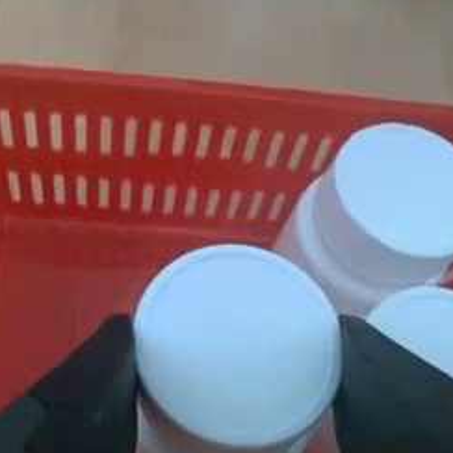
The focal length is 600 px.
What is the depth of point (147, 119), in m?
0.167
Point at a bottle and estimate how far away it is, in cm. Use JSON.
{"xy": [388, 216], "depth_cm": 13.5}
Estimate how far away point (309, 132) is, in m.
0.169
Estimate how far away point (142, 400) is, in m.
0.110
